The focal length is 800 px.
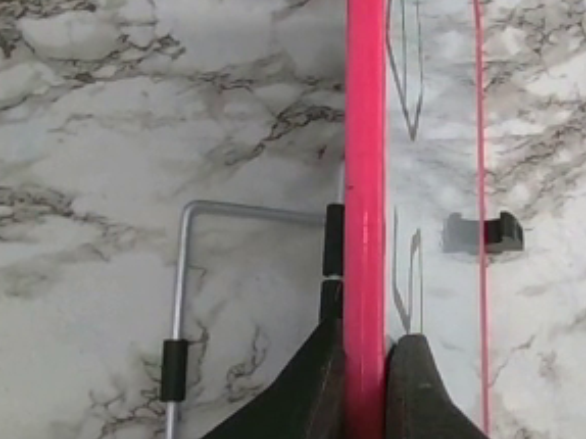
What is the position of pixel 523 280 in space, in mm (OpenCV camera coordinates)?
(126, 33, 423)

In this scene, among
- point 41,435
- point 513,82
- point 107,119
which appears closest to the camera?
point 41,435

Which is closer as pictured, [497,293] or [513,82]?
[497,293]

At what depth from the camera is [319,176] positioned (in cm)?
39.3

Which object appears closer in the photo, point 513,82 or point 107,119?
point 107,119

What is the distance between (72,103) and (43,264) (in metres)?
0.071

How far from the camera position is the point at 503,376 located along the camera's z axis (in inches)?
15.98

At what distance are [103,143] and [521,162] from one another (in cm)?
22.3

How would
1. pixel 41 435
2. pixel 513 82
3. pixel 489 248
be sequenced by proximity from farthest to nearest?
pixel 513 82 → pixel 489 248 → pixel 41 435

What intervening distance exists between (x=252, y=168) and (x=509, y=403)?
179mm

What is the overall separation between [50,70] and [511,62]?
9.70 inches

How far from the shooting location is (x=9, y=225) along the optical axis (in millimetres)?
341

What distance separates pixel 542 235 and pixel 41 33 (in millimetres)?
270

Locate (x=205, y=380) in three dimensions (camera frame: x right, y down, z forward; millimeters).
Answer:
(-37, 70, 354)

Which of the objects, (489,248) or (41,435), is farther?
(489,248)

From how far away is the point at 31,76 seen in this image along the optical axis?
35.7cm

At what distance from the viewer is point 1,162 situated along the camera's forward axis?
1.133 feet

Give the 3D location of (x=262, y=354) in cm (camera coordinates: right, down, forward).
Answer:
(-1.3, 6.1, 36.5)

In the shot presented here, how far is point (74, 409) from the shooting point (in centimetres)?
33.4

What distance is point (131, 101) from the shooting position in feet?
1.211

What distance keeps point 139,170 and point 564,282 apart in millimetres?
235

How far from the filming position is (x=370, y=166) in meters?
0.134

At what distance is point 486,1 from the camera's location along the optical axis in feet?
1.478
